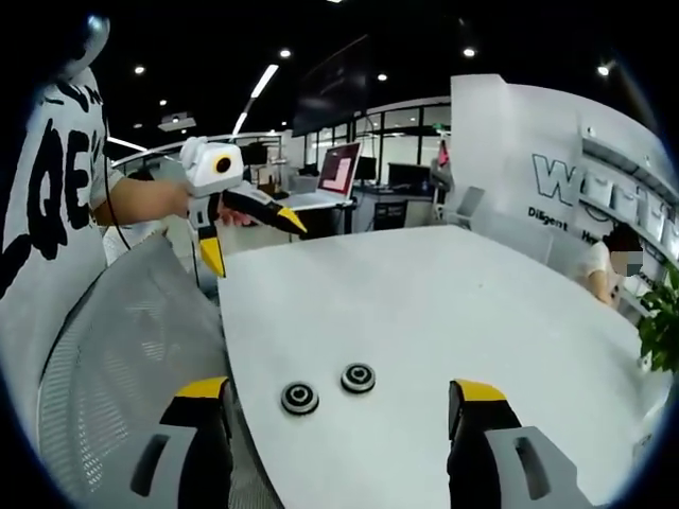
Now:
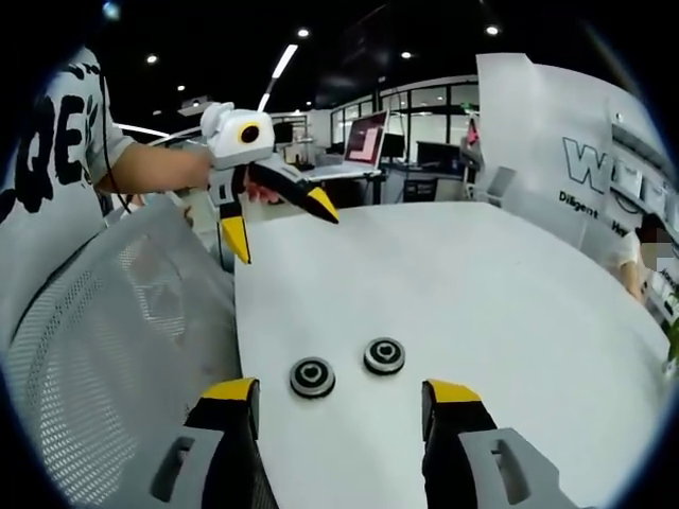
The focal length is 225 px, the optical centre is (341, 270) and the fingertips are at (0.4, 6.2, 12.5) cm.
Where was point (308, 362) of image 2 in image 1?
[295, 385]
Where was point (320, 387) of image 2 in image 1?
[307, 405]
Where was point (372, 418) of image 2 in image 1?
[352, 429]
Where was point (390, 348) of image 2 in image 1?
[363, 371]
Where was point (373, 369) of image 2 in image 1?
[350, 389]
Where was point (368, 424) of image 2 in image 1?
[349, 434]
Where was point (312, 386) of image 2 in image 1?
[300, 405]
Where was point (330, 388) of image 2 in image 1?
[315, 406]
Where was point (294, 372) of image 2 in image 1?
[284, 394]
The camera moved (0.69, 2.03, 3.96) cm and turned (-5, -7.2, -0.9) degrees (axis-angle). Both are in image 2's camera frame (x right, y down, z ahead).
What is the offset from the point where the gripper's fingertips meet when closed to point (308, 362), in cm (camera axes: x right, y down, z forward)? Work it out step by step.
In image 1: (295, 385)
Lens distortion: too large to triangulate
Estimated depth ≈ 21.0 cm
Right of the camera ≈ -3.4 cm
Down from the camera ≈ 9.2 cm
Offset = (right, down, depth) - fingertips = (-3.4, 9.2, 21.0) - (0.4, 6.2, 12.5) = (-3.8, 3.0, 8.5) cm
Between the fingers? no
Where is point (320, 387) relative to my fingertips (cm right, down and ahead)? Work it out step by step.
In image 1: (307, 405)
Lens distortion: too large to triangulate
Estimated depth ≈ 18.6 cm
Right of the camera ≈ -2.0 cm
Down from the camera ≈ 10.7 cm
Offset = (right, down, depth) - fingertips = (-2.0, 10.7, 18.6) - (0.4, 6.2, 12.5) = (-2.4, 4.5, 6.1) cm
Between the fingers? no
